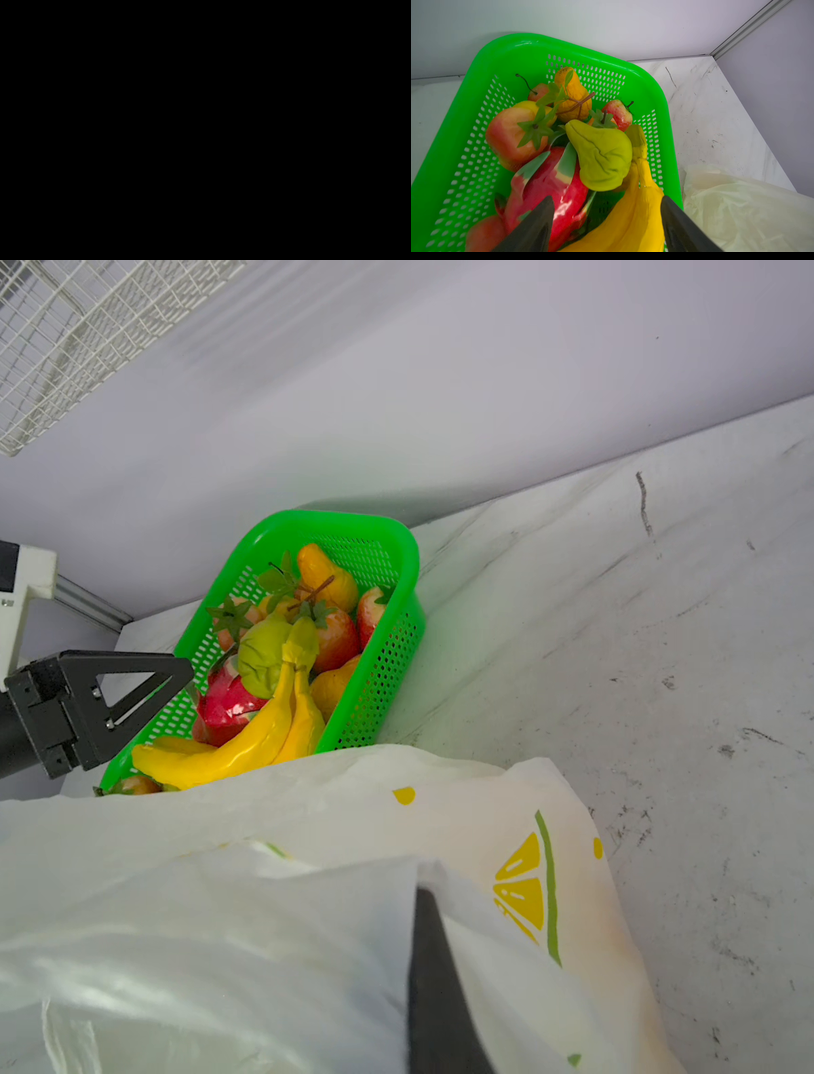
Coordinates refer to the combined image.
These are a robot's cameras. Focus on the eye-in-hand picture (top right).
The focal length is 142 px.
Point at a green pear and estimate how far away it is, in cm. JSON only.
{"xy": [600, 157], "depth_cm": 14.1}
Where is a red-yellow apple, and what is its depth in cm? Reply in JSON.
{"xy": [509, 135], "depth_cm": 13.9}
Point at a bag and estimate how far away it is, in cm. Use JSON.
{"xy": [738, 207], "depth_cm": 17.8}
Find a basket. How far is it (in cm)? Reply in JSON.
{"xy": [533, 43], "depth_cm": 19.5}
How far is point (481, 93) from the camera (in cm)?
15.7
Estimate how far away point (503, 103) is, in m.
0.19
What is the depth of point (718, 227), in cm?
19.1
